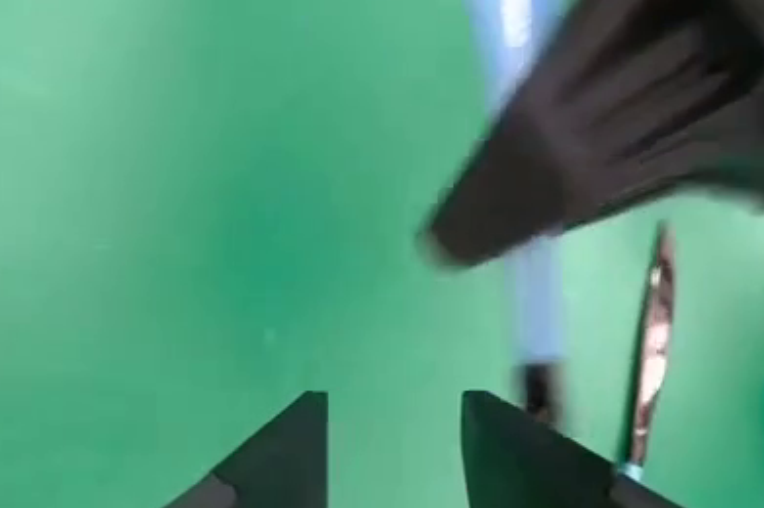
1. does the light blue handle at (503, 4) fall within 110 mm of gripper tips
No.
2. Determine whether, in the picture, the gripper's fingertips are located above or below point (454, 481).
Above.
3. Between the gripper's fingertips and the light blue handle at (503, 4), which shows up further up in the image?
The light blue handle at (503, 4).
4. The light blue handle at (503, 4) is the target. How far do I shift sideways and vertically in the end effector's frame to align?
Right: 58 mm; up: 88 mm.
